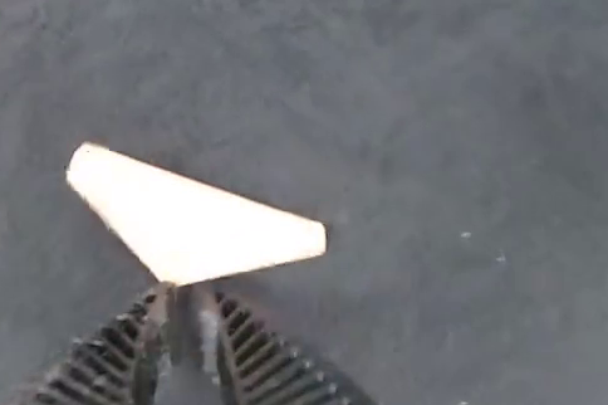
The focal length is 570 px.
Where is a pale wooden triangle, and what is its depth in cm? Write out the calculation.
Position in the image: (192, 229)
Opposite edges: (170, 283), (205, 183)
Size in the image = √((205 − 170)² + (283 − 183)²) = 106 px
True size ≈ 2.3 cm
Distance from the camera = focal length × true size ÷ size in the image = 570 × 2.3 ÷ 106 = 12.4 cm
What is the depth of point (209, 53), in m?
0.109
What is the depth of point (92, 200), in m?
0.119
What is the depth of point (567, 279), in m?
0.142
